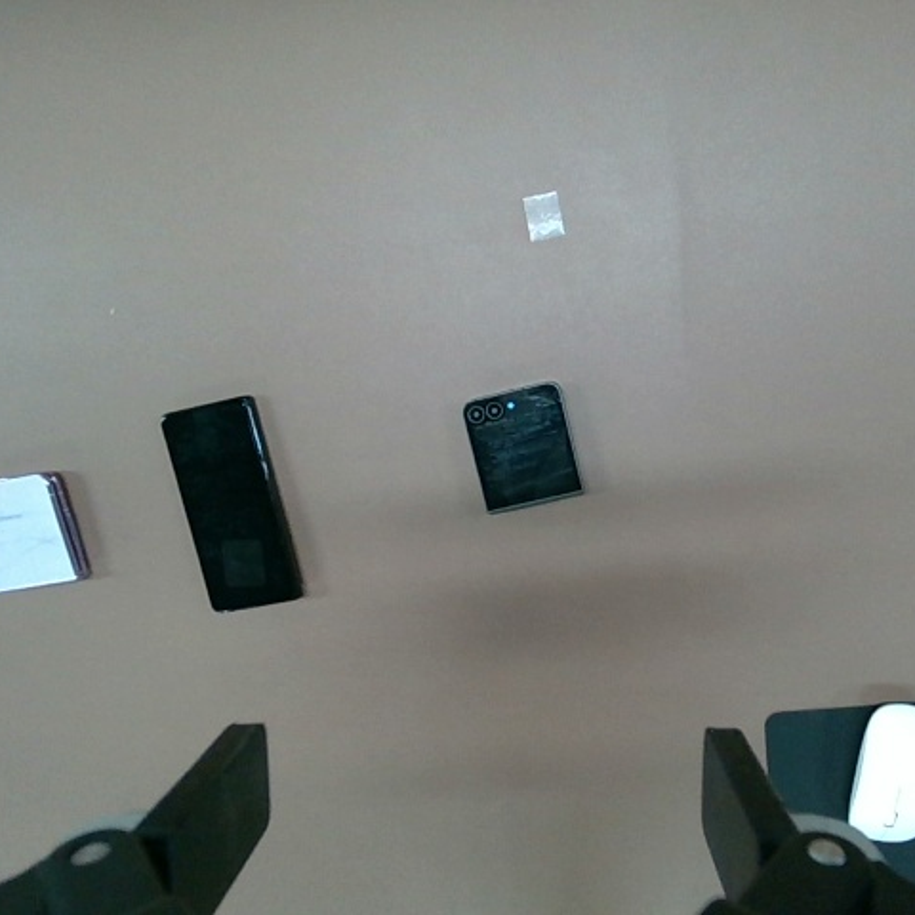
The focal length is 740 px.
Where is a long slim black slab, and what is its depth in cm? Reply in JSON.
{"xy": [233, 500], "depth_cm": 55.5}
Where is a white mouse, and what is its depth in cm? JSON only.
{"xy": [896, 771], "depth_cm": 54.5}
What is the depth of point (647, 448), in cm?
53.6
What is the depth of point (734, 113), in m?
0.49
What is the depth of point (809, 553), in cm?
54.2
